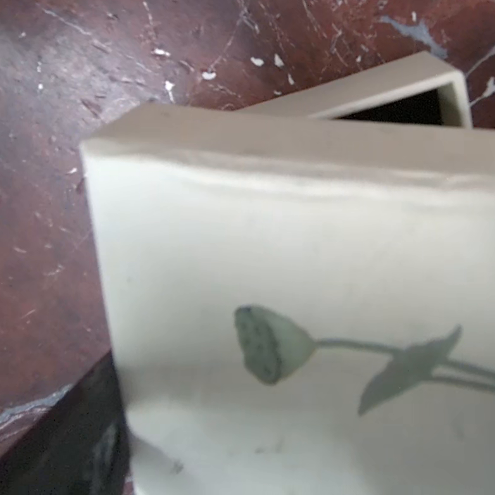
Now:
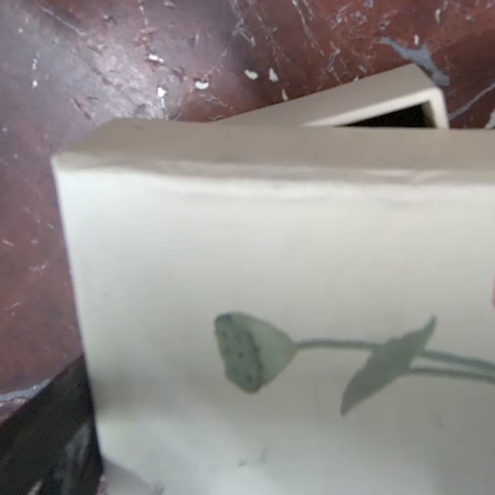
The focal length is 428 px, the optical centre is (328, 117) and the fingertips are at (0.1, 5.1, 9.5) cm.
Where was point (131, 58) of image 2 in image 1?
[137, 54]
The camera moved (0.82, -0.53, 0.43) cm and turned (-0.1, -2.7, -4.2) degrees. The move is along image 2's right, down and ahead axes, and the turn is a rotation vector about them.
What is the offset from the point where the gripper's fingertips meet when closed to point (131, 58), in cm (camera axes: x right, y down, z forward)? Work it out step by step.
Match in image 1: (137, 54)
Lens distortion: small
Corrected for the turn = (137, 54) rotated by (0.1, 2.7, 4.2) degrees = (166, 42)
Shift in x = 166 - 131 = 35 px
Pixels from centre = 166 - 328 = -162 px
Depth = (focal length * move right - pixels from centre * move ahead) / shift = (428 * 0.82 - (-162) * 0.43) / 35 = (350.96 - (-69.66)) / 35 = 420.62 / 35 = 12.0 cm
Right of the camera ≈ -5.5 cm
Down from the camera ≈ -1.5 cm
Offset = (right, down, depth) - fingertips = (-5.5, -1.5, 12.0) - (0.1, 5.1, 9.5) = (-5.6, -6.6, 2.5) cm
Between the fingers? no
